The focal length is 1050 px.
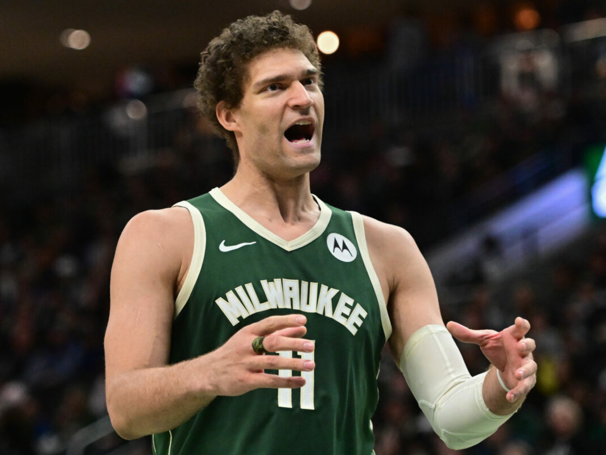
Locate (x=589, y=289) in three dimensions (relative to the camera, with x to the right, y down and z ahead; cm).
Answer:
(308, 66, 1135)

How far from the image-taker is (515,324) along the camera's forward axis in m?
3.39

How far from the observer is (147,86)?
20.7 meters

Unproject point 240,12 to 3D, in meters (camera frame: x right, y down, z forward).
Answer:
(-1.13, -3.91, 19.19)

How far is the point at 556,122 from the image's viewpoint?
1424 centimetres

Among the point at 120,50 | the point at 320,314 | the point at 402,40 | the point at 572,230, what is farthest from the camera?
the point at 120,50

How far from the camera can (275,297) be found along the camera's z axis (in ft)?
11.9

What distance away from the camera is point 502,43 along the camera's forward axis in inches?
612

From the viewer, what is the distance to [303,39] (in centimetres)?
401

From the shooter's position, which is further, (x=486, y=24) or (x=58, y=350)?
(x=486, y=24)

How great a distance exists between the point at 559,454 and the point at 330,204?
6565mm

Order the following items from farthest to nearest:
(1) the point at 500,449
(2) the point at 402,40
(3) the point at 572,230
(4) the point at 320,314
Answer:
(2) the point at 402,40, (3) the point at 572,230, (1) the point at 500,449, (4) the point at 320,314

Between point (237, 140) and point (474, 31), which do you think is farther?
point (474, 31)

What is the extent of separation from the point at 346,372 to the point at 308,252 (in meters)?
0.47

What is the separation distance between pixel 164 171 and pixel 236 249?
13761mm

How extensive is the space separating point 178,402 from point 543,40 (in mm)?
13256

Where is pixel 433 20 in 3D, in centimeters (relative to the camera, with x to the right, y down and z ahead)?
(239, -379, 1929)

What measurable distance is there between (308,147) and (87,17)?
16.3 m

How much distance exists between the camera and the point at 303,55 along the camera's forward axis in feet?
13.0

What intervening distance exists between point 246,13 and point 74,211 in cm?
485

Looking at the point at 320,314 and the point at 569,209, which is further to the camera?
the point at 569,209

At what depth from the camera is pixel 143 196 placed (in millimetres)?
16762

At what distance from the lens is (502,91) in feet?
50.3
